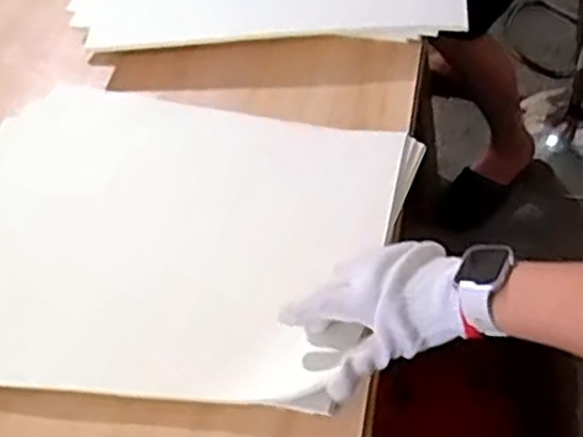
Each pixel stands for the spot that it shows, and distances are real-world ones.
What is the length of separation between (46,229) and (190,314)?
6.64 inches

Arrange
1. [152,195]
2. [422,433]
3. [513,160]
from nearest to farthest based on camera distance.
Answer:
[152,195]
[422,433]
[513,160]

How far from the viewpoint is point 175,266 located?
0.72 metres

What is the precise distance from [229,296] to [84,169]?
0.719 ft

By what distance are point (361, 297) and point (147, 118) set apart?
37.1cm

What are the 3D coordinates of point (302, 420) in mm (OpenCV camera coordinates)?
(11, 152, 600)

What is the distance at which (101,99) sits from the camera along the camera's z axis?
35.17 inches

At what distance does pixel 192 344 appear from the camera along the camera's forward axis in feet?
2.19

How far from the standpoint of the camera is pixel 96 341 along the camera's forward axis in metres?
0.69

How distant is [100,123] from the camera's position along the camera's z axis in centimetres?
85.4

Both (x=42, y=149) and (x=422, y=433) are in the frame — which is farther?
(x=422, y=433)

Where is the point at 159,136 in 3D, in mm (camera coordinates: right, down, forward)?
(-126, -82, 822)

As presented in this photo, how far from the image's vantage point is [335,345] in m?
0.62

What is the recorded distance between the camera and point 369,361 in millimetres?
565

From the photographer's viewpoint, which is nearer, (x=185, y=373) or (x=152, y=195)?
(x=185, y=373)

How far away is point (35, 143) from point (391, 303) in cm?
44.9

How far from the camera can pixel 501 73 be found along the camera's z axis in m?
1.63

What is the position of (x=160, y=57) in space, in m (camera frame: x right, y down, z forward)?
(-0.142, -0.183, 0.937)

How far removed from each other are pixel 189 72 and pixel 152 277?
1.013 feet

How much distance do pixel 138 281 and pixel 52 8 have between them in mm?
533

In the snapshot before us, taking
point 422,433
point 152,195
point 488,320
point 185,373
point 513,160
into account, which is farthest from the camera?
point 513,160

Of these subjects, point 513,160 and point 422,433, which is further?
point 513,160

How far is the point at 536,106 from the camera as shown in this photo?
6.565 ft
